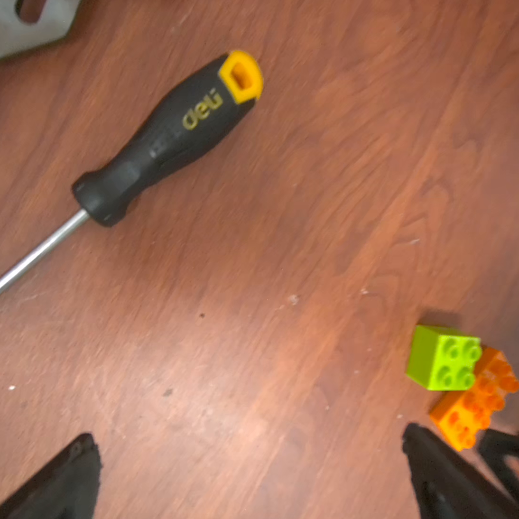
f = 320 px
- gripper advance to level with the black-handled screwdriver seen at (152, 148): 7 cm
- EE vertical move in image to aim at the black-handled screwdriver seen at (152, 148): Up
- lateral gap to the black-handled screwdriver seen at (152, 148): 4 cm to the left
